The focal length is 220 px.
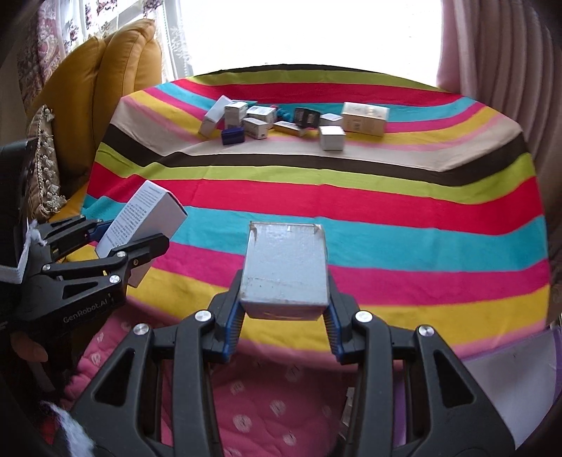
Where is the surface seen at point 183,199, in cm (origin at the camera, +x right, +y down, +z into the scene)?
(-15.9, -3.5, 31.4)

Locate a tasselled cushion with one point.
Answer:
(44,162)

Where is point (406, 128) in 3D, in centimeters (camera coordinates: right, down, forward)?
(28.2, -21.5, 40.7)

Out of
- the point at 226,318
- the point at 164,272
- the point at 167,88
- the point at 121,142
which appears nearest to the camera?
the point at 226,318

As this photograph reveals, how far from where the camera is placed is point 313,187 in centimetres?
30.7

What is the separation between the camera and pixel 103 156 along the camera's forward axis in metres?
0.33

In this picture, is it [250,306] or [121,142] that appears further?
[121,142]

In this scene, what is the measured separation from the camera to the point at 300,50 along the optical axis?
470 mm

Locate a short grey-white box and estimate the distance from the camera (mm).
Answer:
[286,264], 101 mm

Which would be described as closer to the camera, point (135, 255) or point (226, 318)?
point (226, 318)

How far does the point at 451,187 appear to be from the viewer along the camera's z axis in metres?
0.29

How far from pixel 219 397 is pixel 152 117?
1.726 feet

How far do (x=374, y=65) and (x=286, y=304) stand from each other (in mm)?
618

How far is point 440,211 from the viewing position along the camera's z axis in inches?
10.02

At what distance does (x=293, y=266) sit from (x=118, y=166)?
0.45 metres

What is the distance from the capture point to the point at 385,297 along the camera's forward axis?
185 mm

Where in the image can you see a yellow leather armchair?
[102, 88]

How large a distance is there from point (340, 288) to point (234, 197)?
0.635ft

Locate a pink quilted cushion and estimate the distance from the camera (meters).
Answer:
[267,404], 0.128 meters

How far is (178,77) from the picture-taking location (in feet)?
2.02

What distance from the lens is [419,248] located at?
219 mm
